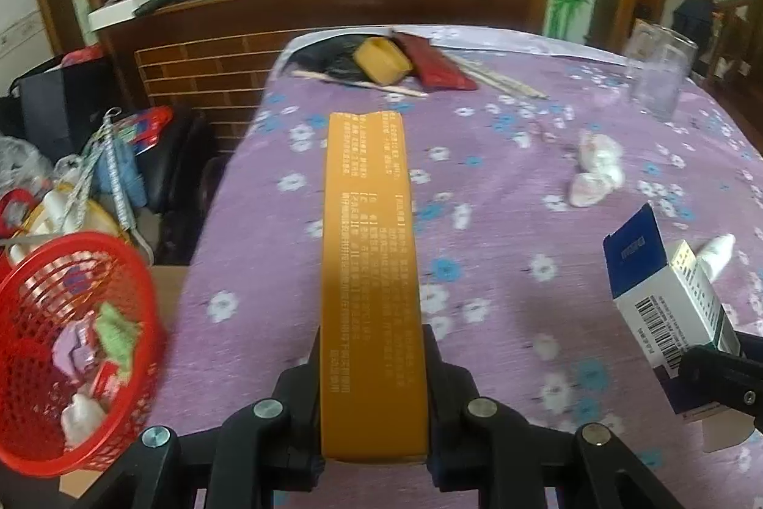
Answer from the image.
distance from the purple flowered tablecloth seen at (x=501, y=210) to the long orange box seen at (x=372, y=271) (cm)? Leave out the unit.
25.6
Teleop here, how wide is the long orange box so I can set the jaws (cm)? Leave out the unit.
2.3
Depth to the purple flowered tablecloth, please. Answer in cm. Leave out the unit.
31.9
